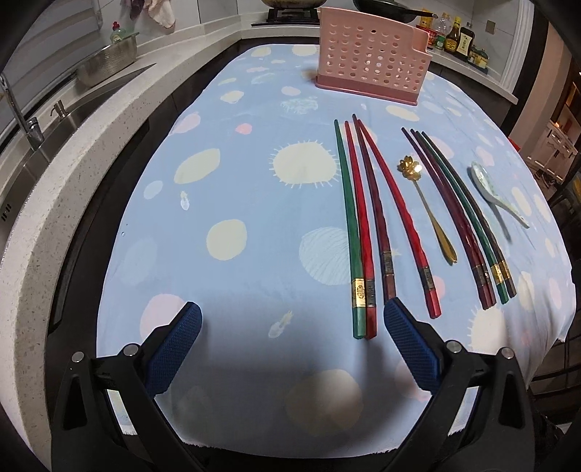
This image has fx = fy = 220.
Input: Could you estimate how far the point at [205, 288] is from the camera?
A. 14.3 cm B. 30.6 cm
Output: A
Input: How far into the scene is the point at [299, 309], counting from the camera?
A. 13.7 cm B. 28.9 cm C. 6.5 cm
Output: A
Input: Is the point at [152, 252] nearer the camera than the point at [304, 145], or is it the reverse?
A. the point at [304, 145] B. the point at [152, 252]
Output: B
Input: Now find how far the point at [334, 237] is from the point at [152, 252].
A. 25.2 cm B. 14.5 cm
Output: B
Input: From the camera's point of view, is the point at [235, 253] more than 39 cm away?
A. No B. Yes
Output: A
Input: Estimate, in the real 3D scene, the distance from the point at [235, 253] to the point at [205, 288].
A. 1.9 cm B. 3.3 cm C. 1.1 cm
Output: B
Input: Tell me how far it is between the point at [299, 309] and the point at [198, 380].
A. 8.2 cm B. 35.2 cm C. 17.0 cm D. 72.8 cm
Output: A
